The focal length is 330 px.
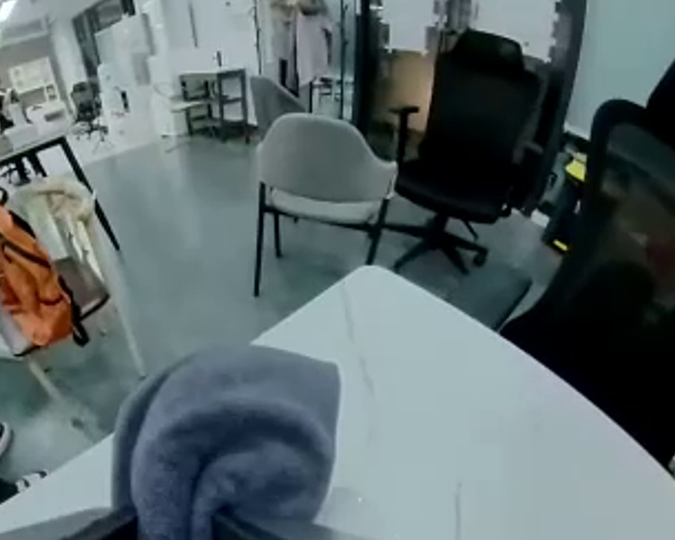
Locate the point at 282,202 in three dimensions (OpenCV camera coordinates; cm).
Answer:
(-19.4, -25.4, 128.2)

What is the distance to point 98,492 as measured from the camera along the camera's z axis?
150 mm

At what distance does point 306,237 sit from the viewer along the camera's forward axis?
1955 mm

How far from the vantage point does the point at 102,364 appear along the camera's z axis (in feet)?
3.383

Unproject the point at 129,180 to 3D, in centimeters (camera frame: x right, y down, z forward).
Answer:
(-173.4, -88.9, 259.6)

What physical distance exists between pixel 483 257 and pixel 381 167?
110.7 cm

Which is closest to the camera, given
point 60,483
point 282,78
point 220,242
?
point 60,483

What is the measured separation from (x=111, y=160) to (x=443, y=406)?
3.989m

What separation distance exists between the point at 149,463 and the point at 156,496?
0.40 inches

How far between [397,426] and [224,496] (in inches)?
7.72

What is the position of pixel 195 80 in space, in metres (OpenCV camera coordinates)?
(-1.384, -2.219, 3.477)

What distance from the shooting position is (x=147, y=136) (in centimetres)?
376.4

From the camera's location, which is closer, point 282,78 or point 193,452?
point 193,452

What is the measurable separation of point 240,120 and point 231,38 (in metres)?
0.872

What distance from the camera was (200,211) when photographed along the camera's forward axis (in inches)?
83.80

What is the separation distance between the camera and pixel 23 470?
60.8 cm

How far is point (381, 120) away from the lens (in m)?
3.213

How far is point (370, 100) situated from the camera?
3171 mm

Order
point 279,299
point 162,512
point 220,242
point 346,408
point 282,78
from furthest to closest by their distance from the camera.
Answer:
1. point 282,78
2. point 220,242
3. point 279,299
4. point 346,408
5. point 162,512

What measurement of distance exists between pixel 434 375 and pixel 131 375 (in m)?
1.132

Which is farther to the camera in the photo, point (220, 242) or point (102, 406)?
point (220, 242)

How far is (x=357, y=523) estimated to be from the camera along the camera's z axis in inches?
7.38

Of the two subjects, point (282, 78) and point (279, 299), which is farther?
point (282, 78)
